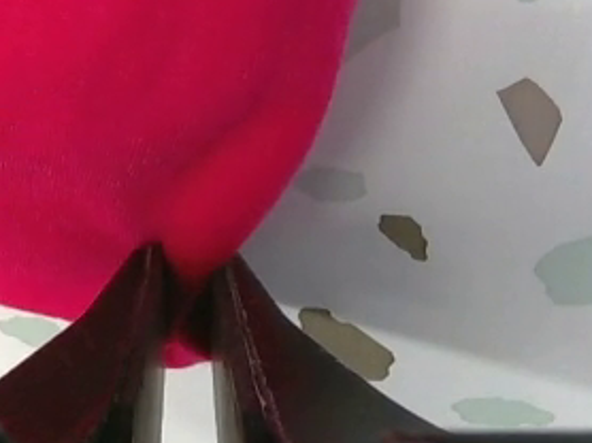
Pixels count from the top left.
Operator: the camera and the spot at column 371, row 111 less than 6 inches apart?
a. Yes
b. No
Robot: a.
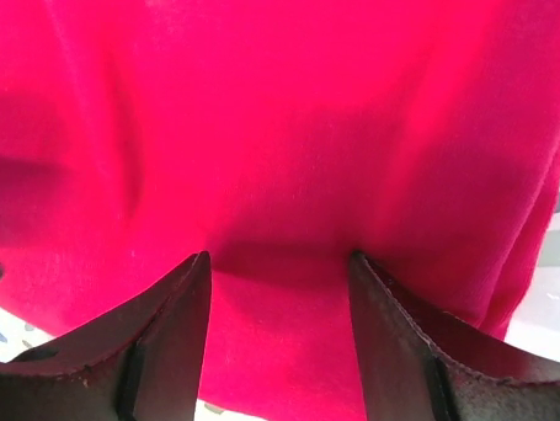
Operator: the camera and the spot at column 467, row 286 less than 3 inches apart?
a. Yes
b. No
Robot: b.
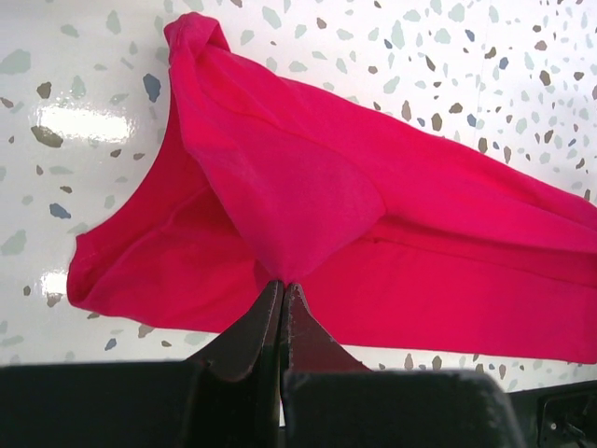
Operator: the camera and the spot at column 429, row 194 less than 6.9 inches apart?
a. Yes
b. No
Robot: b.
